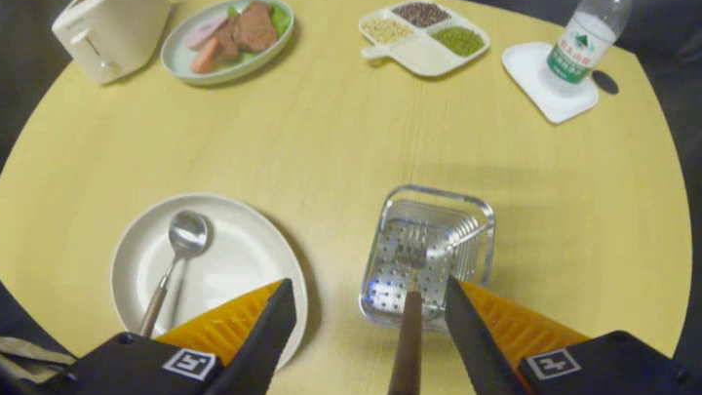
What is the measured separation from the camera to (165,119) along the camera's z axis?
0.361 meters

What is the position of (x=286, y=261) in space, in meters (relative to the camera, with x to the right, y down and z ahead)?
(-0.057, 0.065, 0.272)

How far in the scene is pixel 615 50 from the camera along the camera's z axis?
0.387m

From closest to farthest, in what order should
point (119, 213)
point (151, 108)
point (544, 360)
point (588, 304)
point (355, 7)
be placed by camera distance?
point (544, 360) < point (588, 304) < point (119, 213) < point (151, 108) < point (355, 7)

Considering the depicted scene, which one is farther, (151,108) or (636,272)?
(151,108)

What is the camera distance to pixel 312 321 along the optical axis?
27.3 centimetres

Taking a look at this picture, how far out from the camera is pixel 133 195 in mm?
320

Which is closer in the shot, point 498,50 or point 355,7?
point 498,50

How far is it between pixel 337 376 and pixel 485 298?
20.5 cm

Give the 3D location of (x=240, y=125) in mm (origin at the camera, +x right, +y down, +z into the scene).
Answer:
(-132, -94, 353)

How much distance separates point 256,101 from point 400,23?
24.3cm

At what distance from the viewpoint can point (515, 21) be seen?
42.0 centimetres

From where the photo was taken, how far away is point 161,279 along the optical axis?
0.264 metres

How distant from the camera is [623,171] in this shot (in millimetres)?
309

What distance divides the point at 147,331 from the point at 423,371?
0.255 meters

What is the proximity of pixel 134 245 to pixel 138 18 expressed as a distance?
1.291 ft

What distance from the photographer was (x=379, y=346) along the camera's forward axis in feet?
0.851

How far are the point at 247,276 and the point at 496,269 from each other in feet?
0.771

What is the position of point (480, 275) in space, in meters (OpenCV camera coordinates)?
(0.116, 0.086, 0.270)

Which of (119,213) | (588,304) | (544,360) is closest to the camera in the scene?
(544,360)

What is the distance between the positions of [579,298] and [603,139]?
0.805 feet

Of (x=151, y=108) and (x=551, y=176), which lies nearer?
(x=551, y=176)

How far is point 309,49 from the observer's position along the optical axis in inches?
15.75
